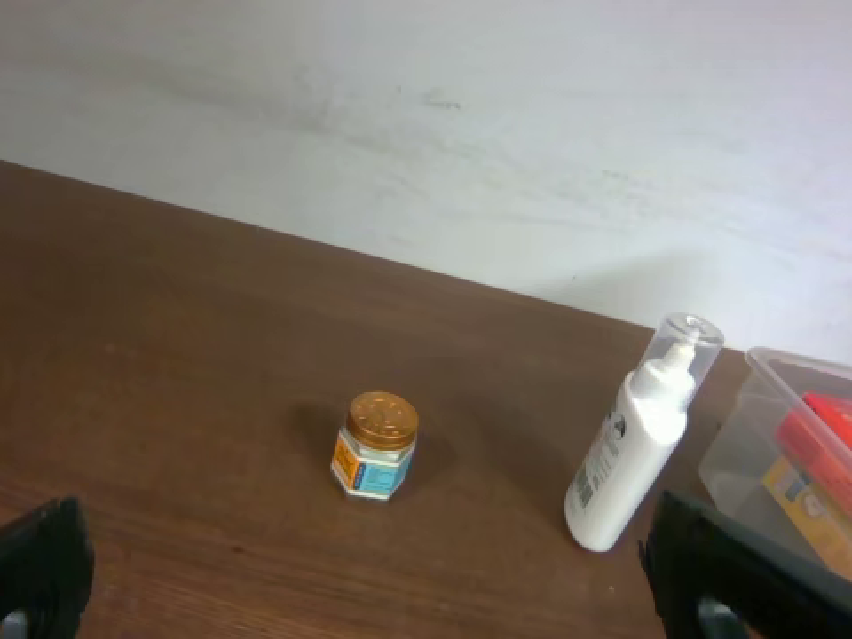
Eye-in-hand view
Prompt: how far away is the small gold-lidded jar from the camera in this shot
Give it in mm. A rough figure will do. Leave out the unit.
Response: 311

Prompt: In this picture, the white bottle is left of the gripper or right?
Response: right

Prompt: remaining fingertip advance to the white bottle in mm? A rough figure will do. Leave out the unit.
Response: 167

